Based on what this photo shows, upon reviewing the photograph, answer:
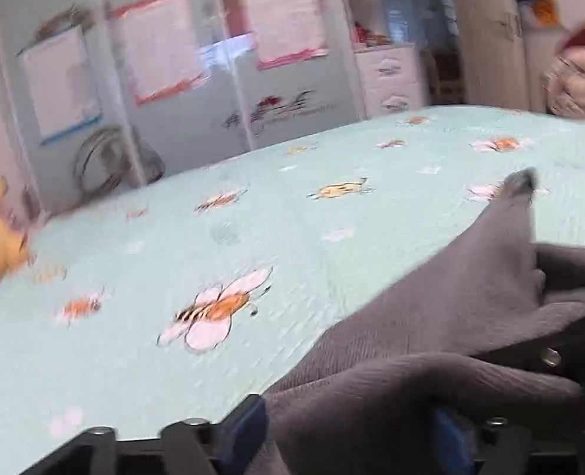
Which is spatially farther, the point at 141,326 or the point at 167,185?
the point at 167,185

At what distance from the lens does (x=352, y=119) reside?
2559 millimetres

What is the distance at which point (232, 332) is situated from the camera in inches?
19.95

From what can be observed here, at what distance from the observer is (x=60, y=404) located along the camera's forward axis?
17.81 inches

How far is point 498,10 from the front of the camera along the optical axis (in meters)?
2.414

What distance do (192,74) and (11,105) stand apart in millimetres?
1130

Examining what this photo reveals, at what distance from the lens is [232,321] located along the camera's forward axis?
53.1cm

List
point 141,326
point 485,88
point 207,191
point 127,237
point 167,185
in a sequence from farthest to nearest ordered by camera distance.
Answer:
point 485,88
point 167,185
point 207,191
point 127,237
point 141,326

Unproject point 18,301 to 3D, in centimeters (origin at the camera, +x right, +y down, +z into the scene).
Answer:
(-63.1, 12.1, 85.5)

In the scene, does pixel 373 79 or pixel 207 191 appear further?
pixel 373 79

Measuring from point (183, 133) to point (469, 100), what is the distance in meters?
2.275

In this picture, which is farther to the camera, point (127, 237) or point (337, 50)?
point (337, 50)

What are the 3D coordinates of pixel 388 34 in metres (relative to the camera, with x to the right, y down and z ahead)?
(0.601, -1.394, 2.699)

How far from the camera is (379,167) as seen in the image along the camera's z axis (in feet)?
3.400

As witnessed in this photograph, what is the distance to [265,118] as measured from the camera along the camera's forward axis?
249.1 centimetres

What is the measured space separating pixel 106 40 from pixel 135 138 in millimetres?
621

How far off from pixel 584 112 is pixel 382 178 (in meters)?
1.196

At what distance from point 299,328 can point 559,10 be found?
9.046 ft

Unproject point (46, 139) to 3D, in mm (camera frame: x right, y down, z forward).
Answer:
(-1465, -617, 2270)

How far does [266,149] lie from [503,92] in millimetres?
1983

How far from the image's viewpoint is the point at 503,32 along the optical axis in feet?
8.008

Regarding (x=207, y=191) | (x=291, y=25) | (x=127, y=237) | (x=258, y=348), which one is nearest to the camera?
(x=258, y=348)

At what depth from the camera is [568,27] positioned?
2.070m
